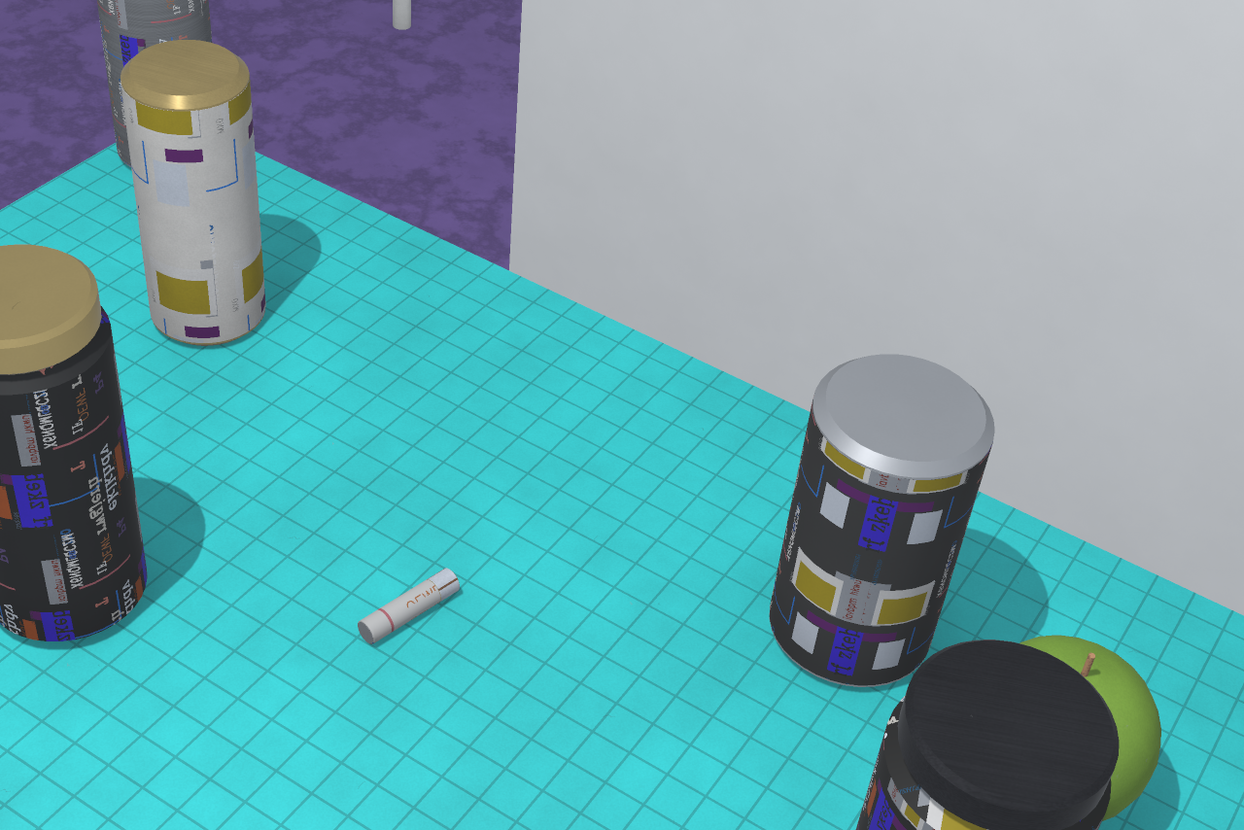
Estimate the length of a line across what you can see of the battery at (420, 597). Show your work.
Physical size ≈ 4.5 cm
Edges: (361, 635), (455, 576)
Size in pixels = sqrt((455 - 361)^2 + (635 - 576)^2) = 111 px
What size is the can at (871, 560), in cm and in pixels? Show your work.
Physical size ≈ 13.2 cm
Edges: (844, 685), (916, 357)
Size in pixels = sqrt((916 - 844)^2 + (685 - 357)^2) = 336 px
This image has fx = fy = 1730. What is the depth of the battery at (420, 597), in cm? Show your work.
Distance = focal length * physical size / size in pixels = 1730 * 4.5 / 111 = 70.1 cm
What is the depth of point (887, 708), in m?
0.675
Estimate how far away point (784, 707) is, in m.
0.672
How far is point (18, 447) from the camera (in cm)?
59.1
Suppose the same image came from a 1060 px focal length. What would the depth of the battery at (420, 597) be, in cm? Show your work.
Distance = focal length * physical size / size in pixels = 1060 * 4.5 / 111 = 43.0 cm
